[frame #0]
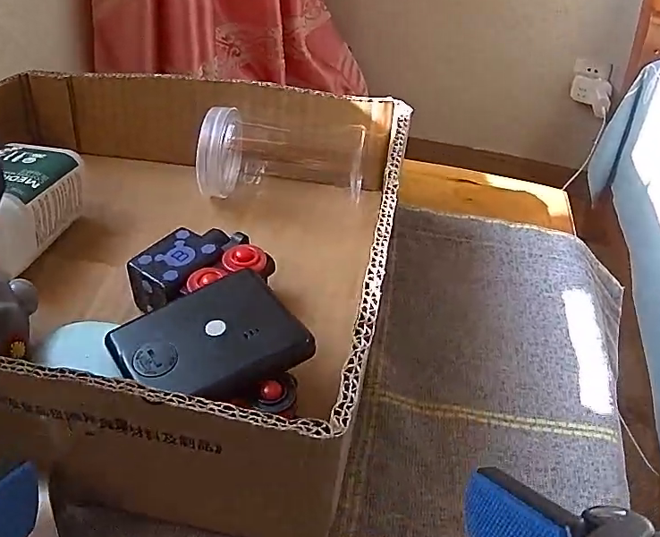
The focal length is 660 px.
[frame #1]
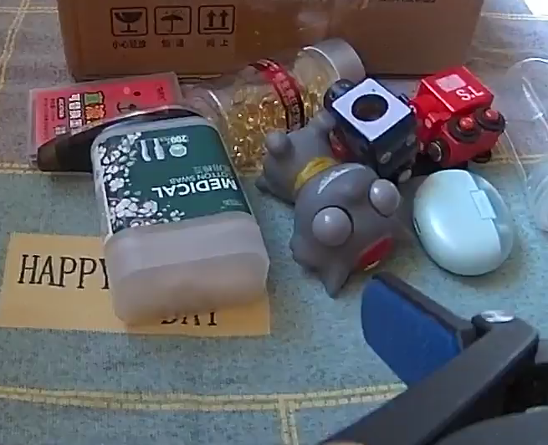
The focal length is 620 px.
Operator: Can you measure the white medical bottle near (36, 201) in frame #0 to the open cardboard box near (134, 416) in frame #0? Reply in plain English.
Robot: roughly 16.0 centimeters
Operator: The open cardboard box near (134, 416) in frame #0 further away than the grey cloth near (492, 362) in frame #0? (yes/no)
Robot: no
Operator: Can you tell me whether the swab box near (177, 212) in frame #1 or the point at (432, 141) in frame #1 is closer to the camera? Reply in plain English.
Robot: The swab box near (177, 212) in frame #1 sits closer.
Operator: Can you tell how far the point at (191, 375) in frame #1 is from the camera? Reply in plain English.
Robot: I'd say 25.2 centimeters.
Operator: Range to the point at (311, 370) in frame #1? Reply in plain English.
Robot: 26.0 centimeters.
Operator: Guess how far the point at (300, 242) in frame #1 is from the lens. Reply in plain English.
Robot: It's roughly 28.0 centimeters from the lens.
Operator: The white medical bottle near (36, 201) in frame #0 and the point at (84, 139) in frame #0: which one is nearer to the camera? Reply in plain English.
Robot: The white medical bottle near (36, 201) in frame #0 is nearer the lens.
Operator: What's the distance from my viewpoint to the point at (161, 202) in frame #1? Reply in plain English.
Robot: That's 25.1 centimeters.
